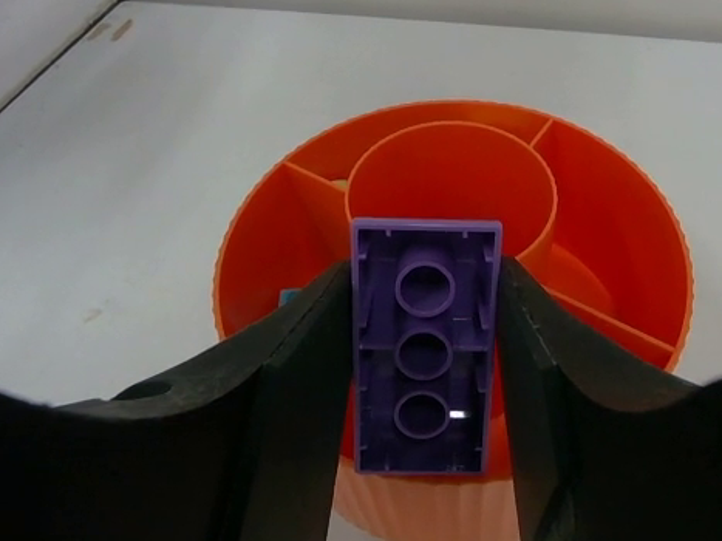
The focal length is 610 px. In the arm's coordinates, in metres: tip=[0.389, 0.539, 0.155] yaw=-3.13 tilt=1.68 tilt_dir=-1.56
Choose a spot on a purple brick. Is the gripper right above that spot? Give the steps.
Purple brick: pixel (424, 351)
Where the gripper would land: (427, 271)
Gap right in the image ≈ 0.000 m
Gap up in the image ≈ -0.020 m
Image right, in the arm's axes = (cos(yaw), sin(yaw)) = (cos(-3.13), sin(-3.13)) = (-1.000, -0.012)
Image up, in the arm's axes = (-sin(yaw), cos(yaw)) = (0.012, -1.000)
Move = gap right × image right + gap up × image up = 0.000 × (-1.000, -0.012) + (-0.020) × (0.012, -1.000) = (0.000, 0.020) m
Target = tip + move = (0.389, 0.539) + (0.000, 0.020) = (0.389, 0.559) m
Length of the move = √(0.000² + 0.020²) = 0.02000 m
Lined up (within 0.02 m)? 0.02000 ≥ 0.02, so no
